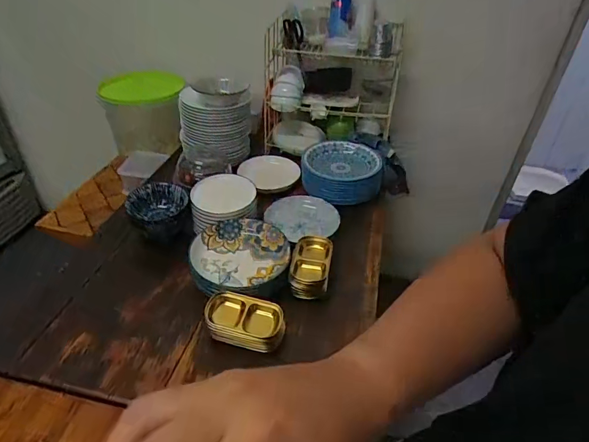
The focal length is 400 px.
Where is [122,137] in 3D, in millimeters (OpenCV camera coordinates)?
(-644, -315, 1519)

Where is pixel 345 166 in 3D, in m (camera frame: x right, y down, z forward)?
(0.160, -0.168, 1.259)

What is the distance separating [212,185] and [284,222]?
0.225 m

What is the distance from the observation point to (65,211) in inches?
52.21

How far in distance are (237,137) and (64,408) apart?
0.977 m

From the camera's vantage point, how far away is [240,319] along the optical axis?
32.32 inches

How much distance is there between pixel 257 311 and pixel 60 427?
0.394 m

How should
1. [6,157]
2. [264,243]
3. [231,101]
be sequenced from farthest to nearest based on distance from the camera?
[6,157] → [231,101] → [264,243]

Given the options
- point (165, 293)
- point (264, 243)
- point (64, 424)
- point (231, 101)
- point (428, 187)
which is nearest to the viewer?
point (64, 424)

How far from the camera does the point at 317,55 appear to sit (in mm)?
1336

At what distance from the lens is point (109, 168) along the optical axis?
1.497 m

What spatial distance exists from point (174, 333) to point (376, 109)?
2.959 feet

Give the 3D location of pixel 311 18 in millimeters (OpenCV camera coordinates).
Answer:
(56, -674, 1348)

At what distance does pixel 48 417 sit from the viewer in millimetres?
709

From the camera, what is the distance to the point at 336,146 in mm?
1286

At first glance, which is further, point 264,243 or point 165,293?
point 264,243

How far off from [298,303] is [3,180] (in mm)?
1898

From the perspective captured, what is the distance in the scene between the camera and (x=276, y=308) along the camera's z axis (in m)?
0.832

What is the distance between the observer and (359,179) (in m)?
1.229

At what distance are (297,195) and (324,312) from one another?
406 millimetres

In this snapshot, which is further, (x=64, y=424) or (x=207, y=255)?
(x=207, y=255)

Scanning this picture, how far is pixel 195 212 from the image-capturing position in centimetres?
101.8
